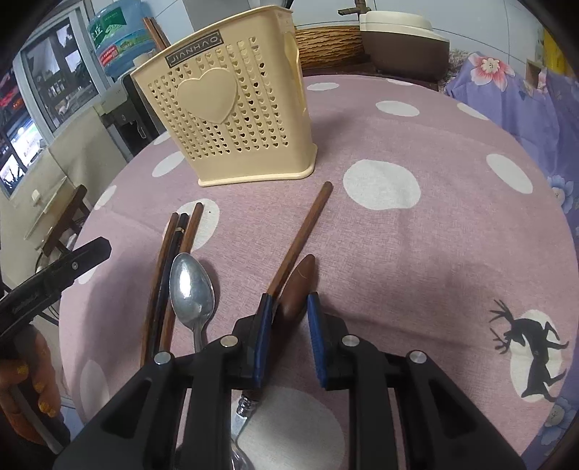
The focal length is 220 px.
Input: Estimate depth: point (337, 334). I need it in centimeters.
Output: 8.3 centimeters
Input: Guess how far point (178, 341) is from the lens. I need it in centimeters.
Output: 13.1 centimeters
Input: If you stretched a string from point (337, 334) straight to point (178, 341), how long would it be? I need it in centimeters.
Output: 11.4 centimeters
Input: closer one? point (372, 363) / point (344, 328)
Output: point (372, 363)
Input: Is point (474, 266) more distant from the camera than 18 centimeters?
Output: no
